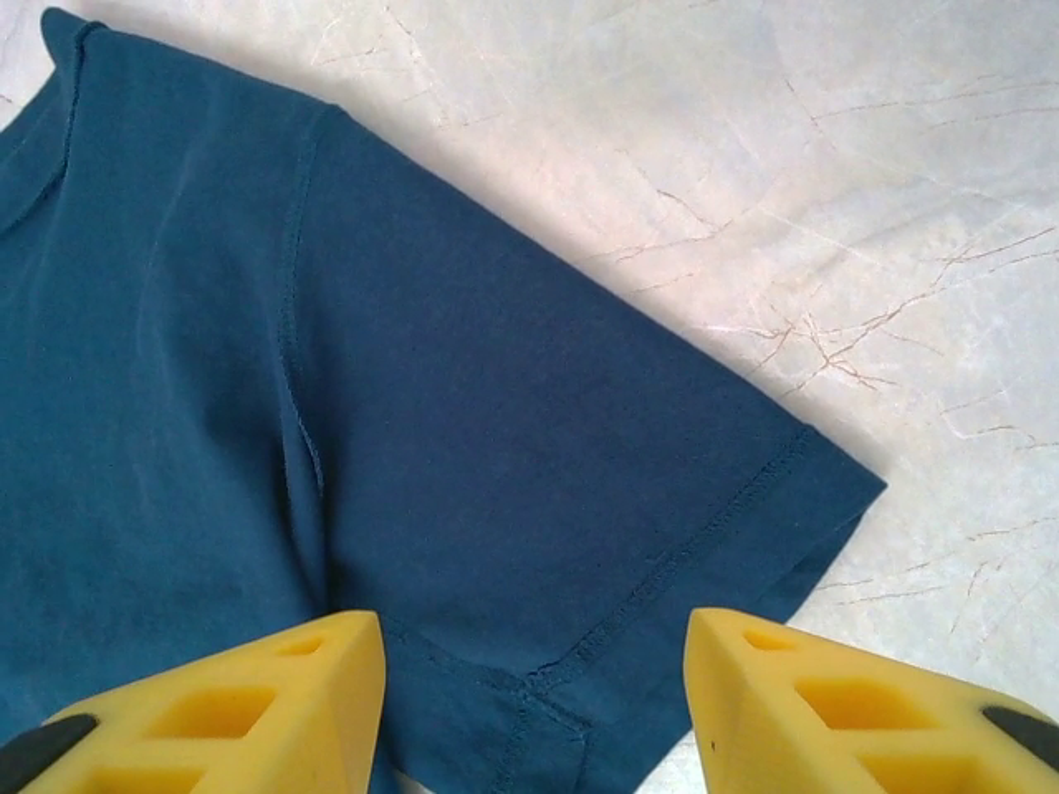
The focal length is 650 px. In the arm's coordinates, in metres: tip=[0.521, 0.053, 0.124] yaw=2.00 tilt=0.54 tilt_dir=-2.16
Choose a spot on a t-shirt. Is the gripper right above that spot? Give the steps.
T-shirt: at (306, 389)
Going straight down, the gripper lands at: (636, 517)
Gap right in the picture ≈ -0.107 m
Gap up in the picture ≈ 0.039 m
Picture right, in the arm's axes = (cos(yaw), sin(yaw)) = (cos(2.00), sin(2.00)) = (-0.416, 0.909)
Picture up, in the arm's axes = (-sin(yaw), cos(yaw)) = (-0.909, -0.416)
Move = gap right · picture right + gap up · picture up = -0.107 · (-0.416, 0.909) + 0.039 · (-0.909, -0.416) = (0.009, -0.113) m
Target = tip + move = (0.521, 0.053) + (0.009, -0.113) = (0.530, -0.060) m
Length of the move = √(0.009² + (-0.113)²) = 0.113 m
Lined up (within 0.02 m)? 0.113 ≥ 0.02, so no
